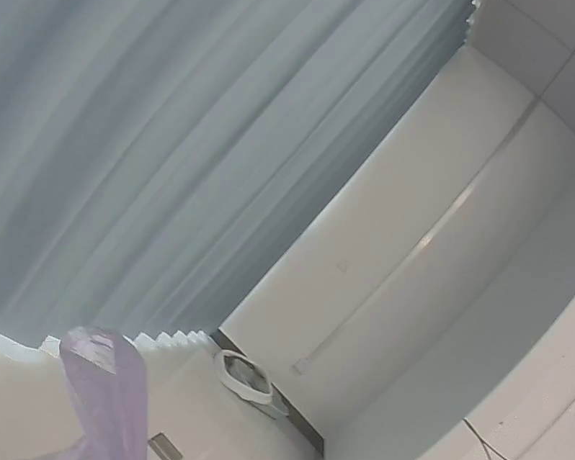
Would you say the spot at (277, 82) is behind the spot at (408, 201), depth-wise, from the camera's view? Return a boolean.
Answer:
False
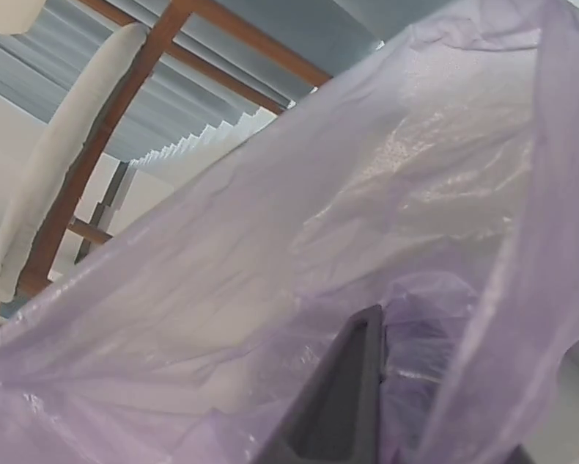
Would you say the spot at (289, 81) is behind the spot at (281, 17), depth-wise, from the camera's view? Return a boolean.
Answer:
True
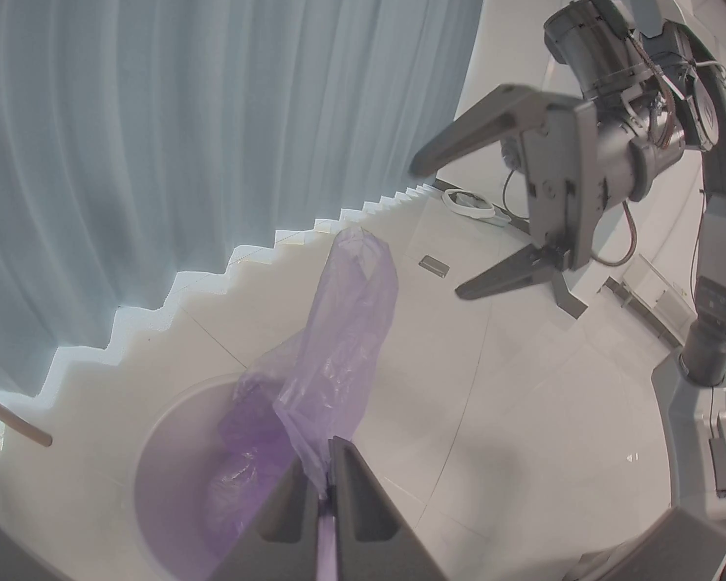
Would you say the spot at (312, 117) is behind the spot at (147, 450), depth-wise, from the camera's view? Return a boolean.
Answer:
True
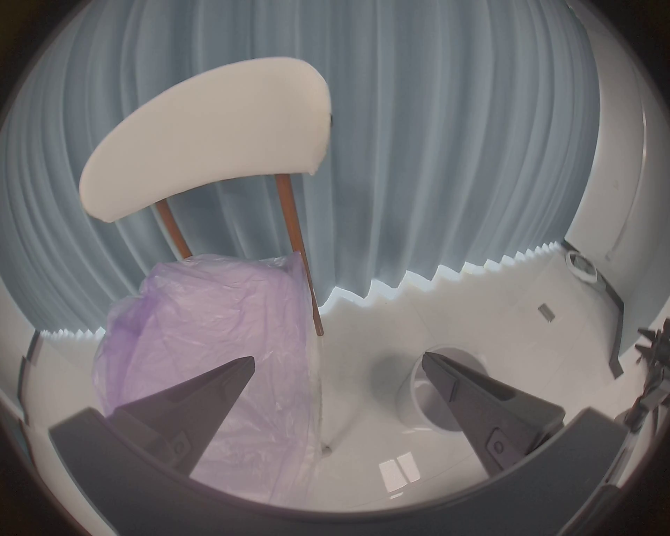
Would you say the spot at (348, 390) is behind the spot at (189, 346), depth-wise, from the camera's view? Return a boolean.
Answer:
True
